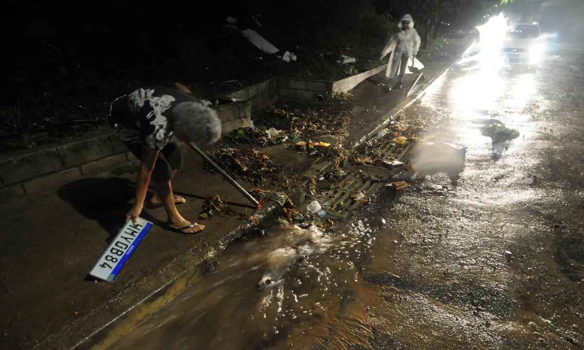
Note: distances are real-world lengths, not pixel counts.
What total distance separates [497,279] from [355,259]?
1.27 meters

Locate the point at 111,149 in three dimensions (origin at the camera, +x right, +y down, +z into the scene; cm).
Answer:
(-234, -33, 420)

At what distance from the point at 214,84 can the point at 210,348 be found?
5416 millimetres

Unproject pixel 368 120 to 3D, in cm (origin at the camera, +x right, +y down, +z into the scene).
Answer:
(160, -115, 678)

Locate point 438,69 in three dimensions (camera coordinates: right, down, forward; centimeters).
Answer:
(554, -398, 1221)

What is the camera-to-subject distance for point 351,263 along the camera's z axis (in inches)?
124

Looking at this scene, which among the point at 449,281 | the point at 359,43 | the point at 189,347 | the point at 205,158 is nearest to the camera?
the point at 189,347

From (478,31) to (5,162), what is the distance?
91.6 feet

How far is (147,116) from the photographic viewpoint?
2648 millimetres

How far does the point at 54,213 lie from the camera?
11.0 feet

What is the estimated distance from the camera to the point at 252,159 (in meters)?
4.66

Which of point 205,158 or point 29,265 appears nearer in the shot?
point 29,265

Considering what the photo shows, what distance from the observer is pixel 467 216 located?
3867 mm

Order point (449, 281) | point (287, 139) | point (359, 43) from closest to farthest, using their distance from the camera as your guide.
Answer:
point (449, 281) → point (287, 139) → point (359, 43)

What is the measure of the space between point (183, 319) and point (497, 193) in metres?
4.16

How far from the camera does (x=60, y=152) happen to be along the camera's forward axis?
3.75 metres

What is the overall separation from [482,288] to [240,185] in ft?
8.75

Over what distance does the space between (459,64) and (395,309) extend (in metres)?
14.8

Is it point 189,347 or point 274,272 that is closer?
point 189,347

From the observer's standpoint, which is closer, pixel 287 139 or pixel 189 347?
pixel 189 347

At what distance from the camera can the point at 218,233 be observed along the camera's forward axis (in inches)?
126

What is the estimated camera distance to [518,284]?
2889 mm

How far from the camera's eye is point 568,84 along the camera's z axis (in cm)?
1080
